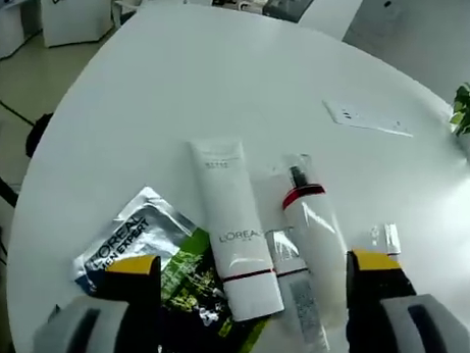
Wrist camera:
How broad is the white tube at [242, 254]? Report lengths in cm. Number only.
4.1
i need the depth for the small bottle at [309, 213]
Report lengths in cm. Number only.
18.1
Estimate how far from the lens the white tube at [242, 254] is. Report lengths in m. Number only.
0.150
